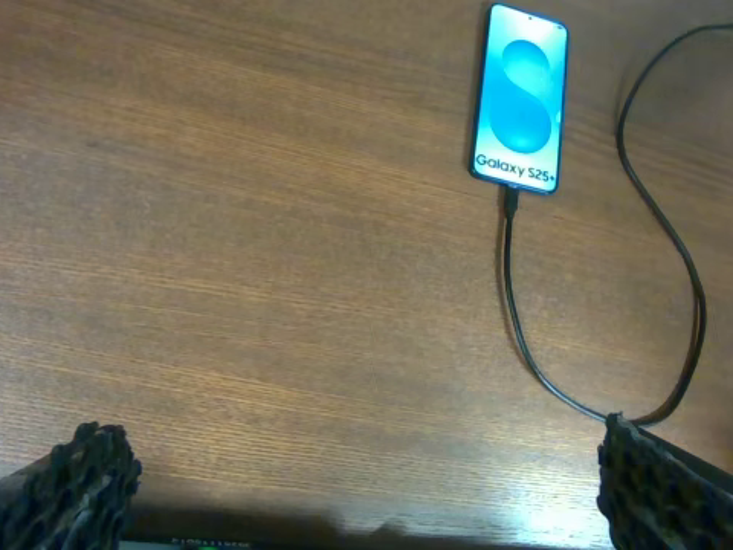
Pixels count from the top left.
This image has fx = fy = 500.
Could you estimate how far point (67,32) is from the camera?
33.0 cm
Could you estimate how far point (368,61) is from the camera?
38.2 cm
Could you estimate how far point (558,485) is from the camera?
36.3 cm
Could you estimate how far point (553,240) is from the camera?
39.7 cm
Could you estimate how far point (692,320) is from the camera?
41.9 cm
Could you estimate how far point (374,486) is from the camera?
33.1 cm
